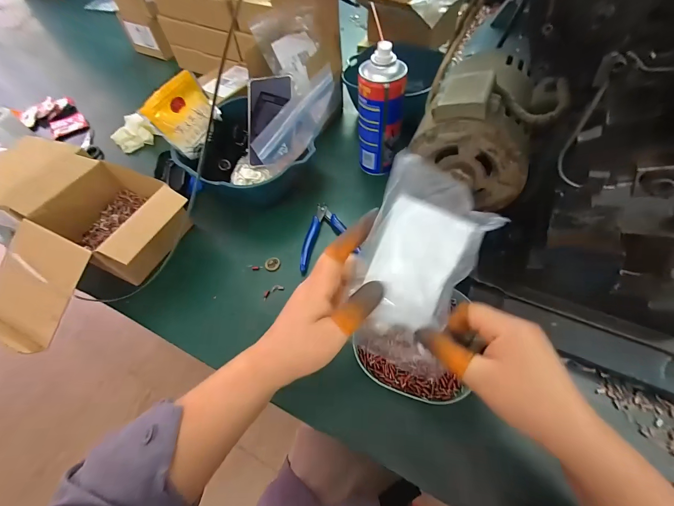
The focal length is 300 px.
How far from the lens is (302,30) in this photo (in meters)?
0.511

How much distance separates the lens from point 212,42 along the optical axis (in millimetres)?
654

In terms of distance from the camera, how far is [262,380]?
249mm

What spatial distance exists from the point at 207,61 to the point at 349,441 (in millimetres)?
813

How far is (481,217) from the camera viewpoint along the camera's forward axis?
0.761ft

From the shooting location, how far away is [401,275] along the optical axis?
257 mm

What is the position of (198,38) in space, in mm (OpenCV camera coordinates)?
(-306, -474, 663)

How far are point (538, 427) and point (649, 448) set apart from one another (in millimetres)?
198

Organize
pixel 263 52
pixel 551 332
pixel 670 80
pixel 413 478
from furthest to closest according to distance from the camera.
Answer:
pixel 263 52 → pixel 551 332 → pixel 413 478 → pixel 670 80

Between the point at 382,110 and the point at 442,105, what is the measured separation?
13.4cm

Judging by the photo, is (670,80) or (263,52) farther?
(263,52)

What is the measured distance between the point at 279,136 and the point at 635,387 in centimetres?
49.3

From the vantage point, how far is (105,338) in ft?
3.729

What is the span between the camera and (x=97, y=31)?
3.781 feet

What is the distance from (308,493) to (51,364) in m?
1.251

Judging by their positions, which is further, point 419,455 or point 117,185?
point 117,185

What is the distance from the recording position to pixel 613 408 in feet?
0.996

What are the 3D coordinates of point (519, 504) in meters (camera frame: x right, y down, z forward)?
(0.176, 0.242, 0.289)

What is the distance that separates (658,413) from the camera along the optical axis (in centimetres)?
29.6

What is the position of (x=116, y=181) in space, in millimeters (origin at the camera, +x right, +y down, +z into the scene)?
(-340, -110, 463)

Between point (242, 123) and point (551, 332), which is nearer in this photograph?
point (551, 332)

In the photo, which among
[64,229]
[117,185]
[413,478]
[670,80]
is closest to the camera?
[670,80]

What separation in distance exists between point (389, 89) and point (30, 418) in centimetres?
151.7
